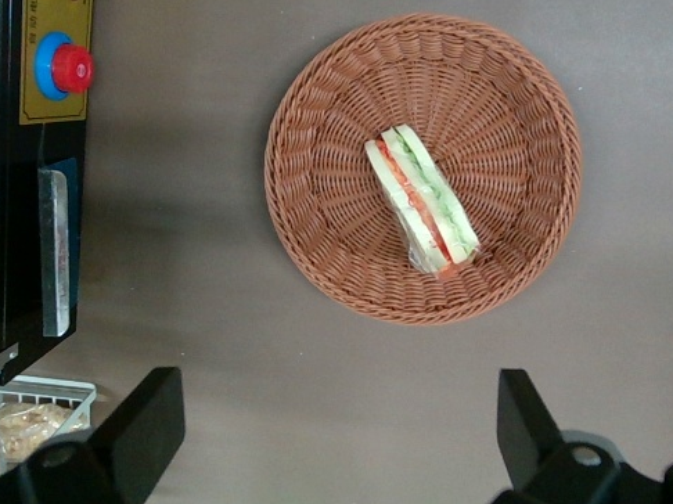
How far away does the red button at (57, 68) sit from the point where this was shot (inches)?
17.7 in
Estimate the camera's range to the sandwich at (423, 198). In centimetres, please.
47.3 cm
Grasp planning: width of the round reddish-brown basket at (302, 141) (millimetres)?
293 mm
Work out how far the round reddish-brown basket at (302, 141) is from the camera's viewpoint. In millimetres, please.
528 mm
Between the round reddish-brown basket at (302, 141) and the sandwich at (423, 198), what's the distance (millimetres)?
139 mm
